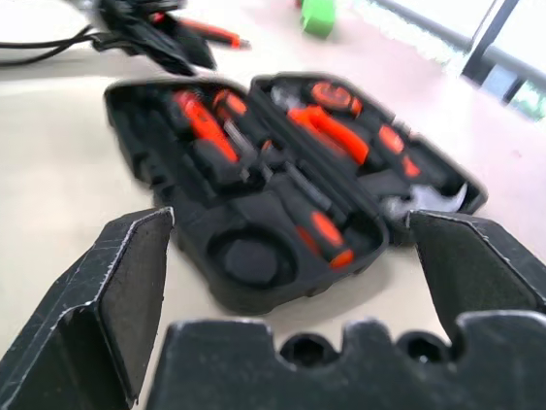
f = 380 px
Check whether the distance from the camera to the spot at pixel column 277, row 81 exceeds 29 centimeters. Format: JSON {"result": true}
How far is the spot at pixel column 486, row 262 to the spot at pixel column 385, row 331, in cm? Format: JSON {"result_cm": 3.3}
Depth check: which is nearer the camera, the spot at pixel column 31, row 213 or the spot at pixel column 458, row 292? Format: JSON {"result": "spot at pixel column 458, row 292"}
